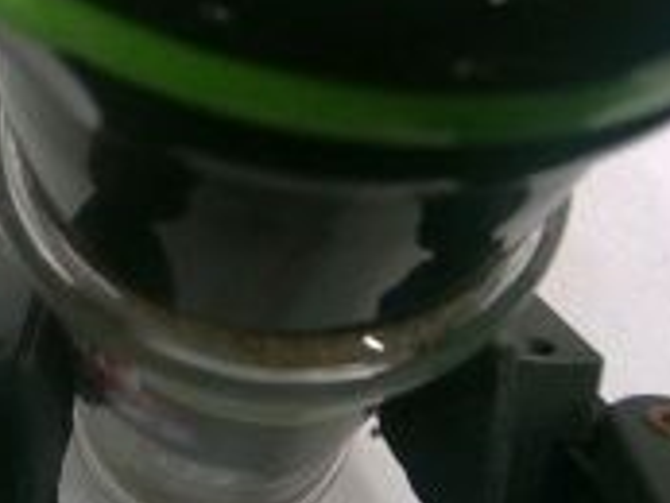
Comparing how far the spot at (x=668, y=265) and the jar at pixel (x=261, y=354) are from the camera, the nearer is the jar at pixel (x=261, y=354).
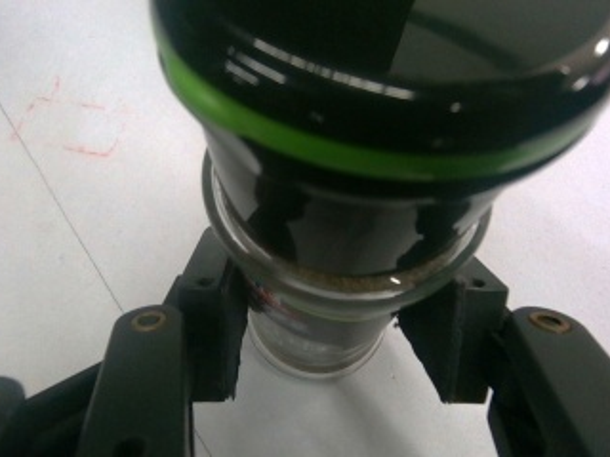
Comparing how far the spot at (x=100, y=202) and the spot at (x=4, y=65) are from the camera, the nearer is the spot at (x=100, y=202).
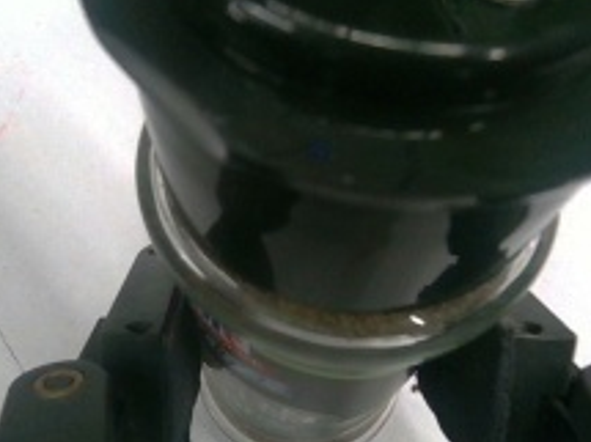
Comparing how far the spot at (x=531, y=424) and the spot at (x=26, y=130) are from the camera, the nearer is the spot at (x=531, y=424).
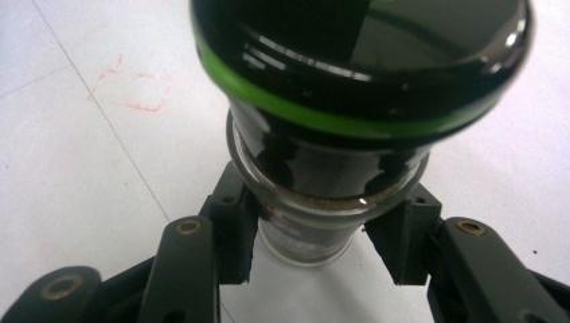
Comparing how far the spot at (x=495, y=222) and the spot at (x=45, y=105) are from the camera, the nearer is the spot at (x=495, y=222).
